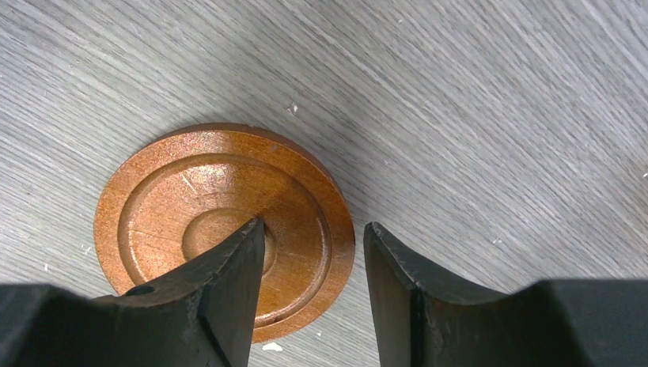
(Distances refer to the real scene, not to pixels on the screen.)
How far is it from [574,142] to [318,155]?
0.112 m

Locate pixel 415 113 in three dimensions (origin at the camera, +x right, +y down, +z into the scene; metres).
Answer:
(0.037, -0.028, 0.139)

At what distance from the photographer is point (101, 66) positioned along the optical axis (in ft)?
0.402

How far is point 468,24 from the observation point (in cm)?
12.6

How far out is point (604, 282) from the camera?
0.112ft

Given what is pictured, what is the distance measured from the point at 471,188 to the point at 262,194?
0.093 m

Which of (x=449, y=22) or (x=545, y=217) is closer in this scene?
(x=449, y=22)

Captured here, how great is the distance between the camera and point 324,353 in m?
0.191

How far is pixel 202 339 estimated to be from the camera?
0.071 metres

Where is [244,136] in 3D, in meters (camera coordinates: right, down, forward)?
(-0.029, -0.017, 0.125)

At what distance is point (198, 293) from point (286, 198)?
70 mm

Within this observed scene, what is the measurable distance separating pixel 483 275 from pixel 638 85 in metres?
0.106

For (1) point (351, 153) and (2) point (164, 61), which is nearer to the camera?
(2) point (164, 61)

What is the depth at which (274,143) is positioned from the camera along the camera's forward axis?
0.419 feet

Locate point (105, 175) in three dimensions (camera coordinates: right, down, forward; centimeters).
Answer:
(-9.0, -0.3, 13.9)

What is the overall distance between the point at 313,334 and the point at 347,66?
139mm

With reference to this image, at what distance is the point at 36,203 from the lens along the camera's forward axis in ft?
0.466

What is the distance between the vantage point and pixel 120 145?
0.135 metres

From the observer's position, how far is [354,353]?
19.3 cm

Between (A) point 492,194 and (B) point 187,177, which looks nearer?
(B) point 187,177

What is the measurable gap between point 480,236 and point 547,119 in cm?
6.0
